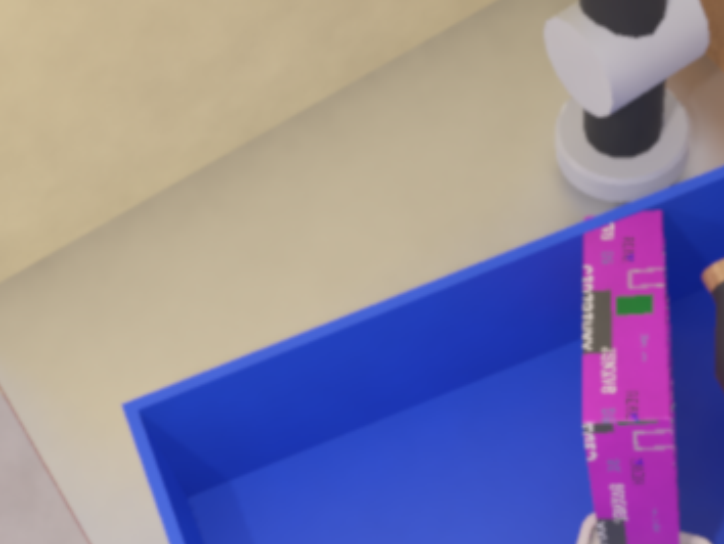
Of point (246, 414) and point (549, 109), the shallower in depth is point (246, 414).
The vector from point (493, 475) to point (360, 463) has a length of 0.11 meters.
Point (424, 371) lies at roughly 1.29 meters from the camera.
